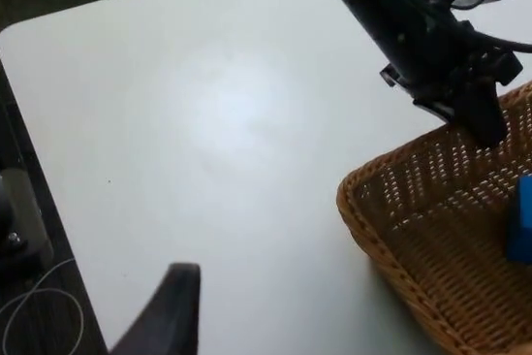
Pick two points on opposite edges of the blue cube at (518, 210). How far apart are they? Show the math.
True span ≈ 6.8 cm
Opposite edges: (518, 179), (518, 261)
Span in the image = 261 - 179 = 82 px
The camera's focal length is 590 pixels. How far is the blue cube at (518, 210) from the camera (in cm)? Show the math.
Distance = focal length * true span / span in the image = 590 * 6.8 / 82 = 48.9 cm
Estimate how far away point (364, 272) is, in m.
0.509
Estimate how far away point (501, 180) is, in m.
0.563
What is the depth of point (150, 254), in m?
0.523
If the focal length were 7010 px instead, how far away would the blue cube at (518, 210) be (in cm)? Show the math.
Distance = focal length * true span / span in the image = 7010 * 6.8 / 82 = 581.3 cm
